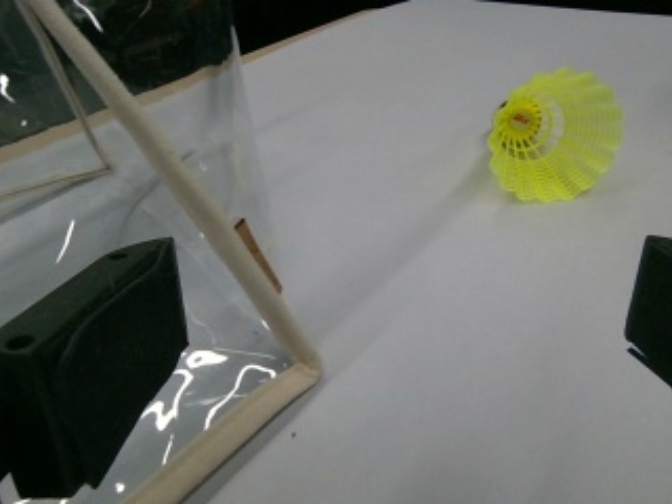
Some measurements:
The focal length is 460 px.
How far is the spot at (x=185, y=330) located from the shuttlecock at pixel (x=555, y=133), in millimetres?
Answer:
roughly 213 mm
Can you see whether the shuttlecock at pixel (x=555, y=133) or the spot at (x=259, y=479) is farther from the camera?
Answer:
the shuttlecock at pixel (x=555, y=133)
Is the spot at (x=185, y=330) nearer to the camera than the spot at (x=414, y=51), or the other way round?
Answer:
the spot at (x=185, y=330)
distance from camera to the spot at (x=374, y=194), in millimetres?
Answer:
roughly 252 mm
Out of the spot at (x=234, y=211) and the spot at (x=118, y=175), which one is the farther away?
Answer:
the spot at (x=118, y=175)
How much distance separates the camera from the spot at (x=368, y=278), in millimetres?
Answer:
roughly 201 mm
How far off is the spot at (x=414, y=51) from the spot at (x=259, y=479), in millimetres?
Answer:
roughly 401 mm
